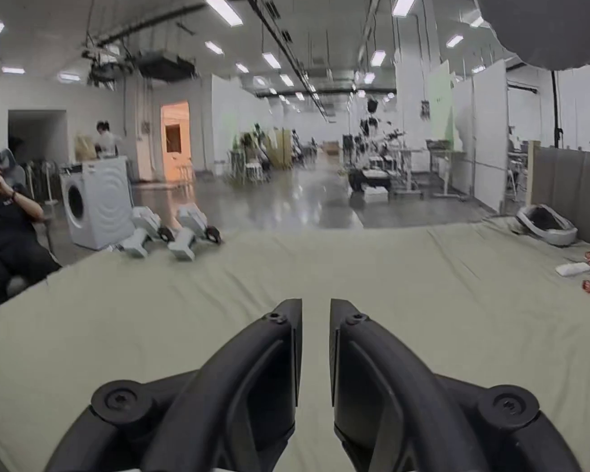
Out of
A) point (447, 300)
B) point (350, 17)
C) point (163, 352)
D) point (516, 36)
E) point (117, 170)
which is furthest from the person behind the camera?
point (350, 17)

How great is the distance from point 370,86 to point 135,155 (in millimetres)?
7199

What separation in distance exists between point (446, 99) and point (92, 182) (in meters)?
4.724

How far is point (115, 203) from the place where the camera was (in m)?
2.204

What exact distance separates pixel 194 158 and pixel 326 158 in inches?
149.97

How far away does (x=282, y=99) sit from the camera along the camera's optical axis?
270.79 inches

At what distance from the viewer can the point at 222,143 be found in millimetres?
6797

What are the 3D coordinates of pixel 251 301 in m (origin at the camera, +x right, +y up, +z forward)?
(-0.107, -0.160, 0.613)

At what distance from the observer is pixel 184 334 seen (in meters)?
0.488

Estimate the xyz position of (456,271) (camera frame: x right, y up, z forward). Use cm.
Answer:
(45.5, -11.7, 63.2)

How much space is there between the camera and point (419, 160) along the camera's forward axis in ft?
15.544

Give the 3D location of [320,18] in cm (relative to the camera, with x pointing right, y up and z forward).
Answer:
(59.5, 594.9, 525.1)

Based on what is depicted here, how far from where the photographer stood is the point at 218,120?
654.6 cm

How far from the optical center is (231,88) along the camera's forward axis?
664.0 centimetres

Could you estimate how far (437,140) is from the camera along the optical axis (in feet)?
10.771

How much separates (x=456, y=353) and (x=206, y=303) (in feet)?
1.795

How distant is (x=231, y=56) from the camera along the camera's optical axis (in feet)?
21.071

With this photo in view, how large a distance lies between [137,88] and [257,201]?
5.616m

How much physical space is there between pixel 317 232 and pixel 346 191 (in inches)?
134.98

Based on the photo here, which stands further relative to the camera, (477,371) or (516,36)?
(516,36)

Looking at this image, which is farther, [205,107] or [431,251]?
[205,107]

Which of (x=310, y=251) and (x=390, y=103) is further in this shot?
(x=390, y=103)

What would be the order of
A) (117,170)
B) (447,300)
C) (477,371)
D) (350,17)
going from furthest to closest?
(350,17) → (117,170) → (447,300) → (477,371)
